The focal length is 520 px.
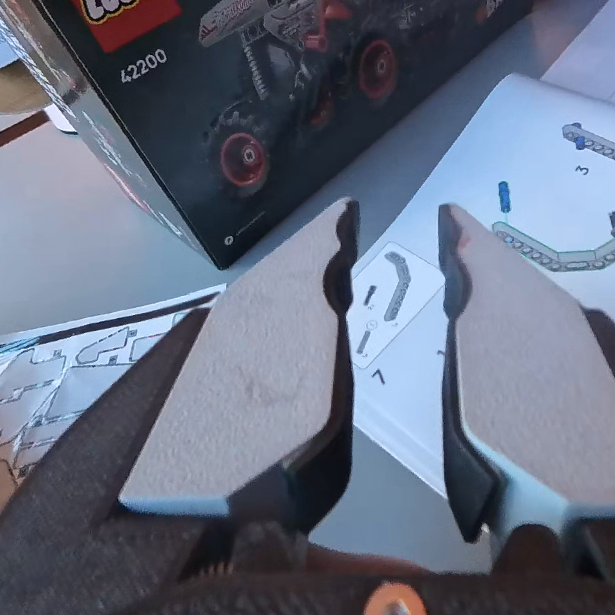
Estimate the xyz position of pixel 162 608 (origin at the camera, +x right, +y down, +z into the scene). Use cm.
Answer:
(-1.3, 2.9, 5.7)

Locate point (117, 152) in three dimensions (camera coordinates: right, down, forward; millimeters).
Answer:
(-74, -64, 222)

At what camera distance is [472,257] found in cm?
10.2

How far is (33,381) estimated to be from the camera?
0.252m

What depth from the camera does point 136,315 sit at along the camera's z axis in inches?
10.10

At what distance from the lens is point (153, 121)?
0.638 ft

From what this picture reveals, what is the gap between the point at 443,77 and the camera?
0.933ft

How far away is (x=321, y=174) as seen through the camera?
26.2cm

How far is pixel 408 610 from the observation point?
0.177 feet

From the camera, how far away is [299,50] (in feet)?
0.705

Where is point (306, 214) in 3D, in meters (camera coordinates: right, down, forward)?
(0.002, -0.048, 0.261)

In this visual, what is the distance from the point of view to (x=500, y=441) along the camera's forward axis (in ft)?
0.228
